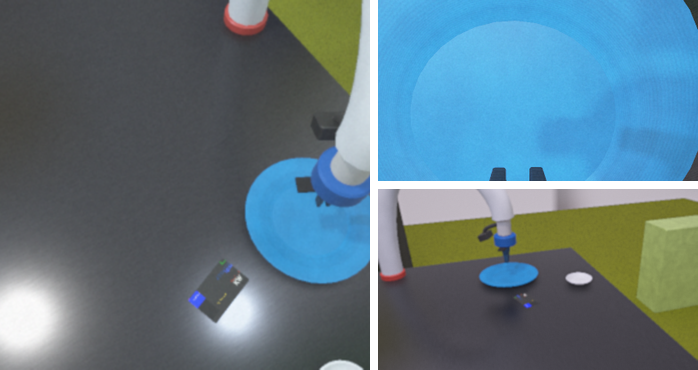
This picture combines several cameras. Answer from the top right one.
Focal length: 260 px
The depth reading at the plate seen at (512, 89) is 15 cm.
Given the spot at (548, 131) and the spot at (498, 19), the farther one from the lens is the spot at (548, 131).
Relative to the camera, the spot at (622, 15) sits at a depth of 14 cm.
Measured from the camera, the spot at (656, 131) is 16 cm away.
